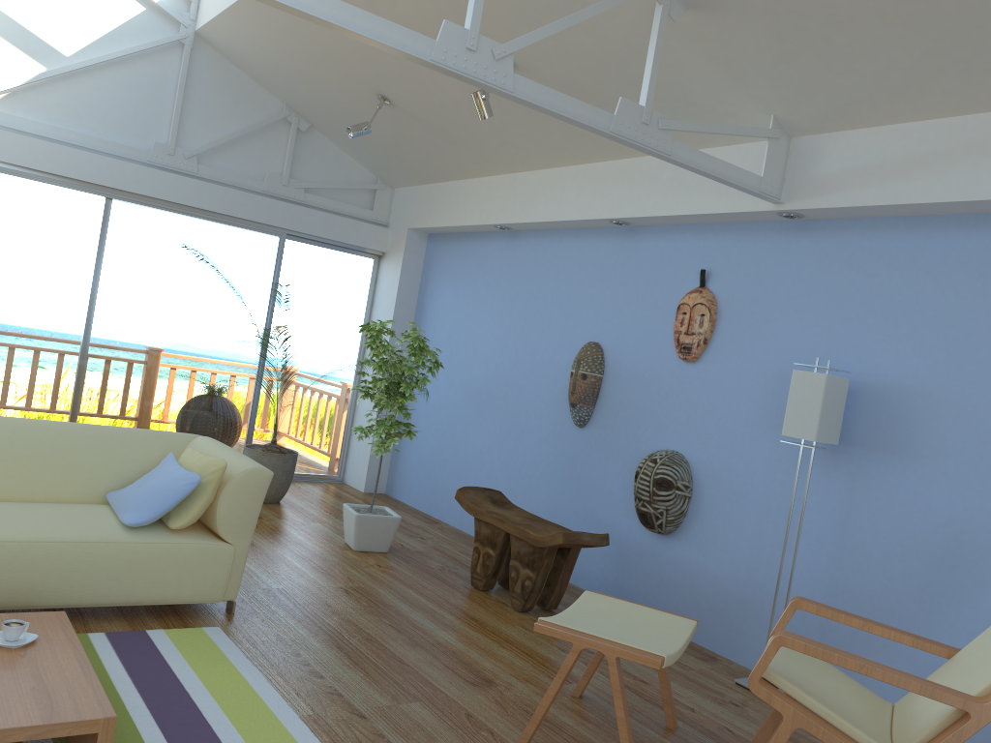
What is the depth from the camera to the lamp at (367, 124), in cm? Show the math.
Edge pixels: (388, 98), (350, 138)
Actual span parallel to the image plane ≈ 37.3 cm
Apparent span = √((388 - 350)² + (138 - 98)²) = 55 px
Focal length ≈ 860 px
Depth = focal length · actual span / apparent span = 860 · 37.3 / 55 = 583.2 cm
